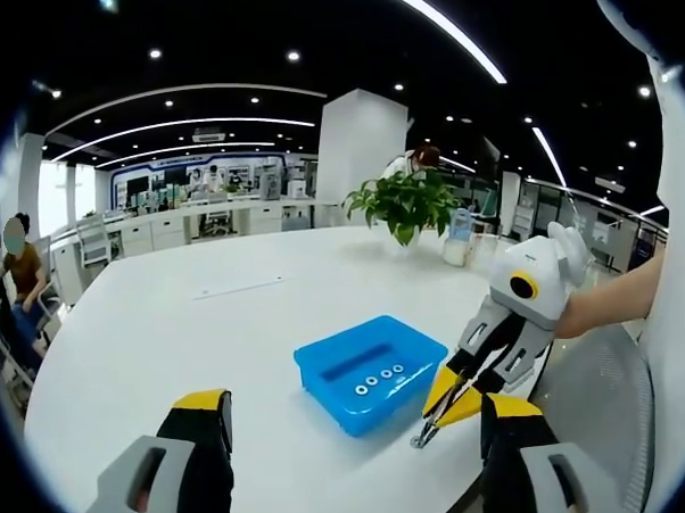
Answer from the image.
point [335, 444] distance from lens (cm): 19
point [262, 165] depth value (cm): 568
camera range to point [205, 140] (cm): 457
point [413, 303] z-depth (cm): 51
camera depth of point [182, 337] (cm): 34
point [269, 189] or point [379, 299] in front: point [379, 299]
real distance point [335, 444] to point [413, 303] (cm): 37
